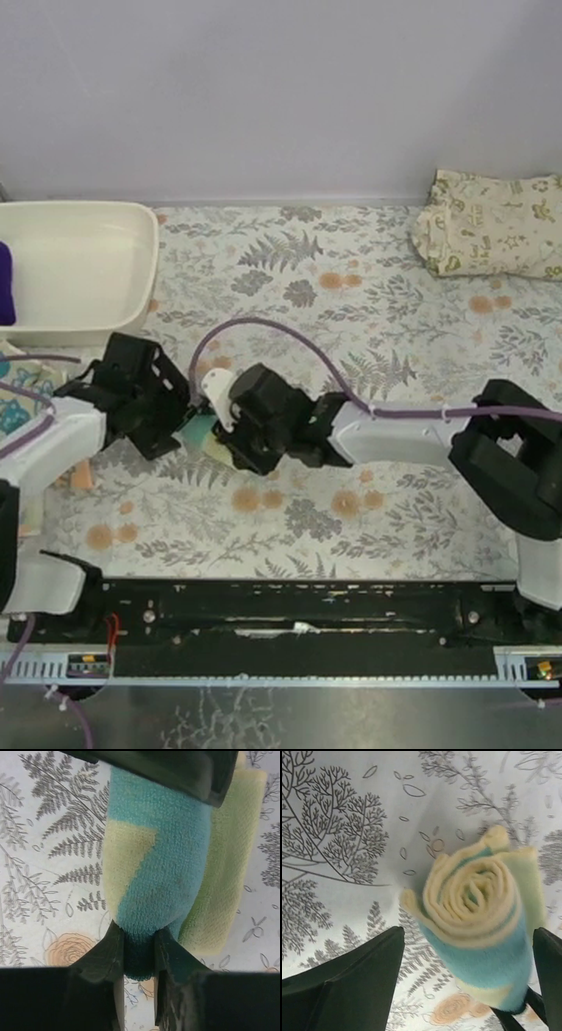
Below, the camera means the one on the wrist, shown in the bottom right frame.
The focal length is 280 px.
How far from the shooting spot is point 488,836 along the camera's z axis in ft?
0.514

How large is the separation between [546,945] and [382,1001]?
74mm

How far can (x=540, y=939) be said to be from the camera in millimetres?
128

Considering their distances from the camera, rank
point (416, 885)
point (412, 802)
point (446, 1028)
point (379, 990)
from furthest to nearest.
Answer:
point (446, 1028)
point (416, 885)
point (412, 802)
point (379, 990)

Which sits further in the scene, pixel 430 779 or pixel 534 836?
pixel 534 836

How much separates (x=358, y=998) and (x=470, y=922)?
61 mm

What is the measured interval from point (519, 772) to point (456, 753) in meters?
0.040

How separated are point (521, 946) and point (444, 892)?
0.162 feet

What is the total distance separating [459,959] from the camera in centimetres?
14.2

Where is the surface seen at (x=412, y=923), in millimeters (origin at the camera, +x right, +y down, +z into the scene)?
(-5, 20, 178)

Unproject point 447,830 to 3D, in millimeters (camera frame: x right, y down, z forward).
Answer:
(14, -33, 153)

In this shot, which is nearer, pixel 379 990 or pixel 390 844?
pixel 379 990

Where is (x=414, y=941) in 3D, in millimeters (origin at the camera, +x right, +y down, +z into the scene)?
(-4, 33, 186)

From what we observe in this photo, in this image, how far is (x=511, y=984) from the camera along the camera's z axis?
0.507ft

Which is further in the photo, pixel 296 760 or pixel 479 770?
pixel 479 770

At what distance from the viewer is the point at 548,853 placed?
7.43 inches

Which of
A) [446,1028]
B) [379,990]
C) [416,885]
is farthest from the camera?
[446,1028]

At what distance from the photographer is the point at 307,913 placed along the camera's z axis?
0.150m

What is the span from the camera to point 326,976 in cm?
8.9

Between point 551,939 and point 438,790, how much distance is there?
0.089 m

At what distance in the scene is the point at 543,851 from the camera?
0.186 m

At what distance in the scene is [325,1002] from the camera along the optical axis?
77 mm

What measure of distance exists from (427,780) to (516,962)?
0.104 m
